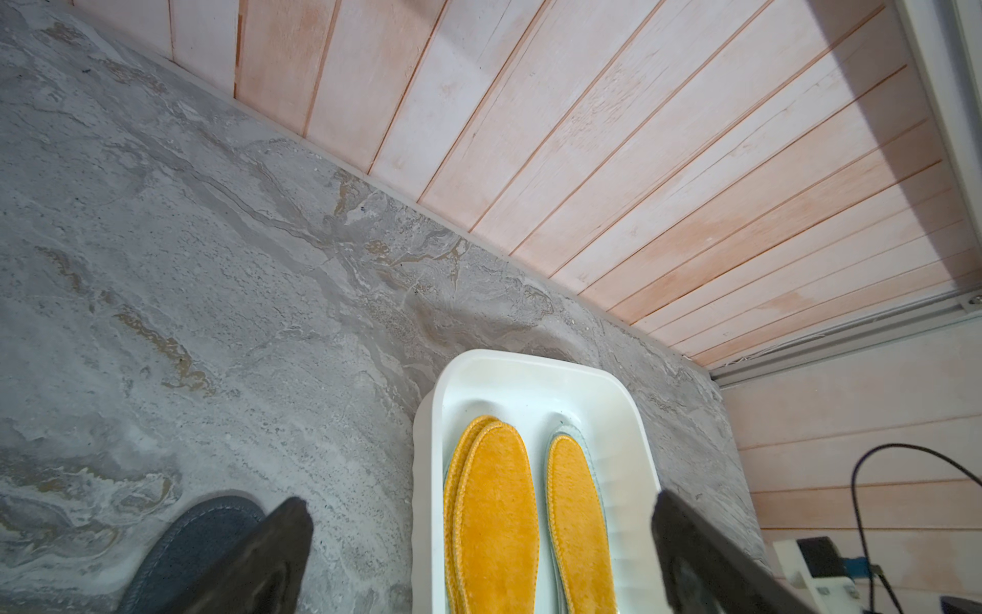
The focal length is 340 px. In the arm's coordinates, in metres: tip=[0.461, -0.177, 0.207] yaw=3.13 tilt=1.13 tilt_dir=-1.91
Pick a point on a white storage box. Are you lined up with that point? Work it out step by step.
White storage box: pixel (537, 393)
Spot straight below the gripper: (319, 530)
Gap right in the picture ~ 0.175 m
Gap up in the picture ~ 0.113 m
Picture right, in the arm's axes = (cos(yaw), sin(yaw)) = (cos(3.13), sin(3.13)) = (-1.000, 0.012)
Picture up, in the arm's axes = (-sin(yaw), cos(yaw)) = (-0.012, -1.000)
Move = gap right * picture right + gap up * picture up = 0.175 * (-1.000, 0.012) + 0.113 * (-0.012, -1.000) = (-0.176, -0.111) m
Target = tip + move = (0.461, -0.177) + (-0.176, -0.111) = (0.285, -0.288) m
Distance to move = sqrt((-0.176)**2 + (-0.111)**2) = 0.208 m
Lined up (within 0.02 m)? 0.208 >= 0.02, so no
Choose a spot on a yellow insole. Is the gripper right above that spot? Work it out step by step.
Yellow insole: pixel (578, 527)
Spot straight below the gripper: (319, 530)
Gap right in the picture ~ 0.221 m
Gap up in the picture ~ 0.005 m
Picture right, in the arm's axes = (cos(yaw), sin(yaw)) = (cos(3.13), sin(3.13)) = (-1.000, 0.012)
Picture up, in the arm's axes = (-sin(yaw), cos(yaw)) = (-0.012, -1.000)
Move = gap right * picture right + gap up * picture up = 0.221 * (-1.000, 0.012) + 0.005 * (-0.012, -1.000) = (-0.221, -0.002) m
Target = tip + move = (0.461, -0.177) + (-0.221, -0.002) = (0.240, -0.179) m
Distance to move = sqrt((-0.221)**2 + (-0.002)**2) = 0.221 m
Lined up (within 0.02 m)? 0.221 >= 0.02, so no
